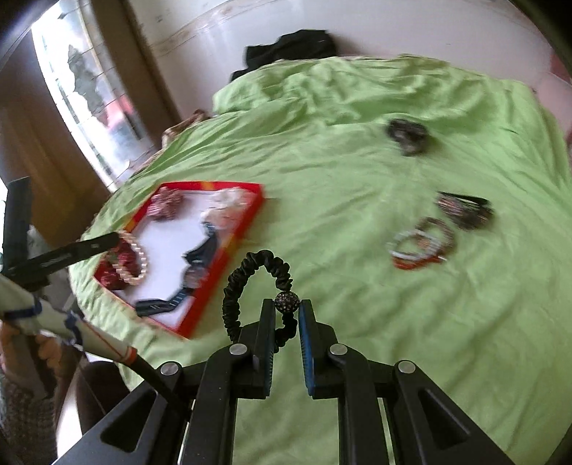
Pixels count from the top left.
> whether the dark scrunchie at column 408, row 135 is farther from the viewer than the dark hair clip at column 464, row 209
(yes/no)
Yes.
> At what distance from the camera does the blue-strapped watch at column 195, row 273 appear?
I'd estimate 278 millimeters.
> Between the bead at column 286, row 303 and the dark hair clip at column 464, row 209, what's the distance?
It comes to 295 millimeters.
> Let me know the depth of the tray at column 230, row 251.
Maybe 300 millimeters.
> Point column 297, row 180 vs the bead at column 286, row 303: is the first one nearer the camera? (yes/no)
No.
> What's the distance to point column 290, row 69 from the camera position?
It's roughly 555 millimeters from the lens.
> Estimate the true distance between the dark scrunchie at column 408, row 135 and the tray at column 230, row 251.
I get 395 millimeters.
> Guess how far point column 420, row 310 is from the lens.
It's about 200 millimeters away.
